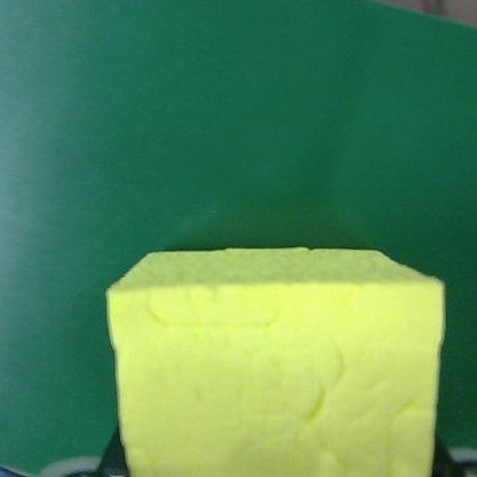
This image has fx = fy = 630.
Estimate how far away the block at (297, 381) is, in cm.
11.7
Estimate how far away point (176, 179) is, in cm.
16.7
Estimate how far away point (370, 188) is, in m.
0.164
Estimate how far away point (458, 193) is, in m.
0.163
